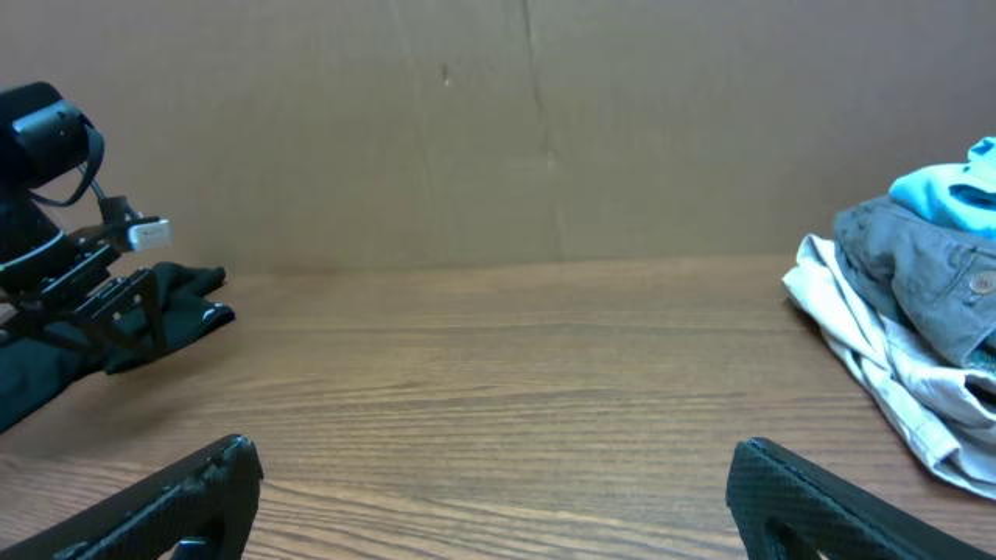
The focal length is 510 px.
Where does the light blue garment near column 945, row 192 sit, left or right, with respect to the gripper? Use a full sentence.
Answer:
To center on the light blue garment near column 945, row 192, the arm must translate right.
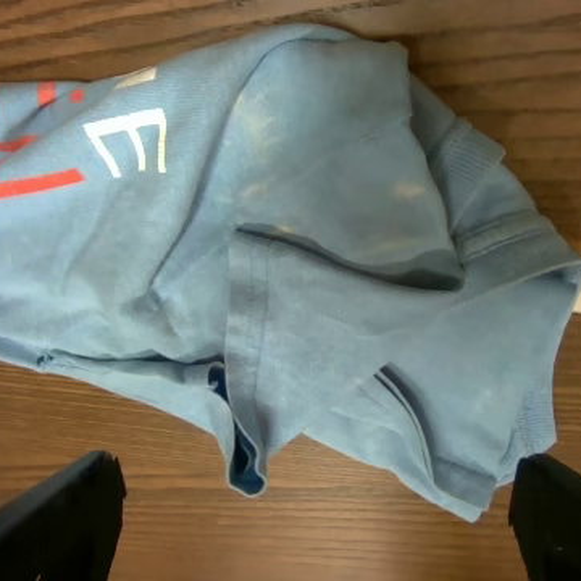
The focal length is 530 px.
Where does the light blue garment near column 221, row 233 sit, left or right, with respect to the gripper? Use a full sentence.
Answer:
To center on the light blue garment near column 221, row 233, the arm must translate left.
